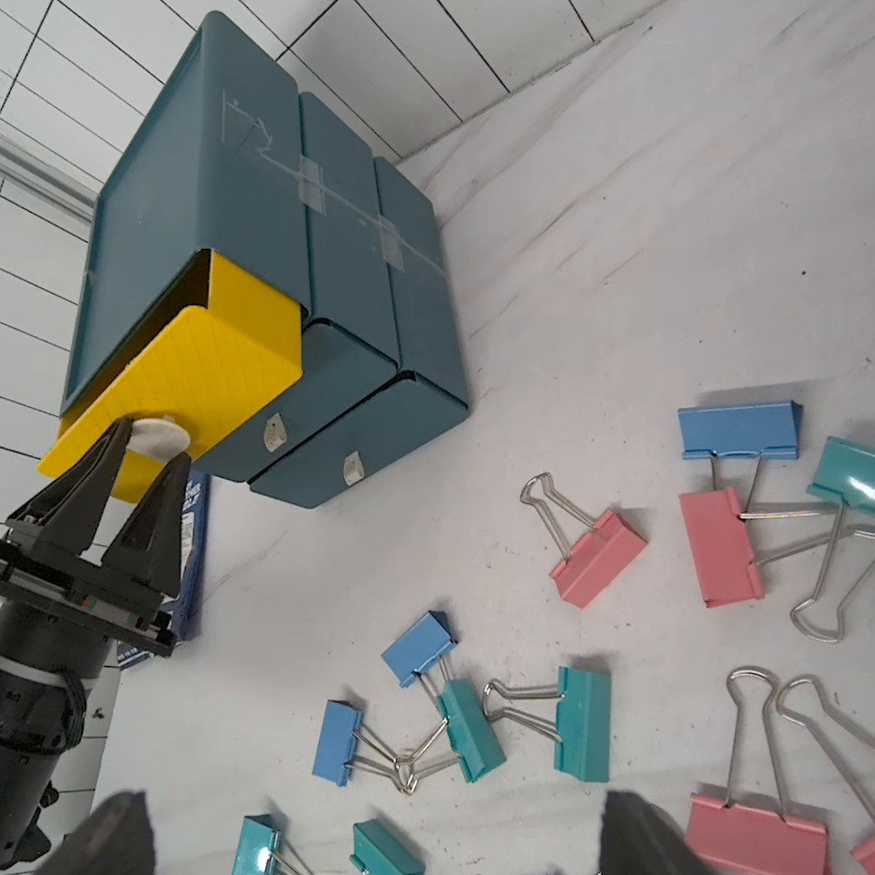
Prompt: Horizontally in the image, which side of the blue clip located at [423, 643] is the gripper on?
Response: left

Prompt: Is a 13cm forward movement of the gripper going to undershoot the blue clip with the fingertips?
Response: yes

